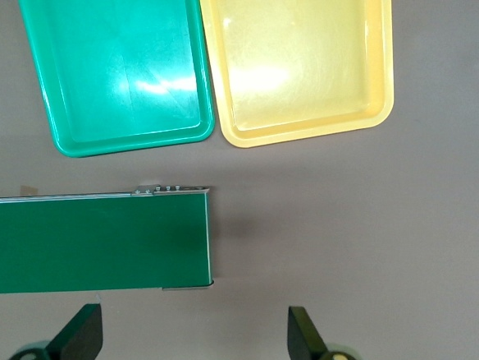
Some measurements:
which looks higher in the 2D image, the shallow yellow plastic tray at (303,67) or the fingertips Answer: the shallow yellow plastic tray at (303,67)
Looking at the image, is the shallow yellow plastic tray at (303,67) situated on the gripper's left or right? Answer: right
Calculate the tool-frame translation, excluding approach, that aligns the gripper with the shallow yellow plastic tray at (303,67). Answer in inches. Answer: right 6, up 9
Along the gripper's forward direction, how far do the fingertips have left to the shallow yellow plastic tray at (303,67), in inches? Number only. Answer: 14
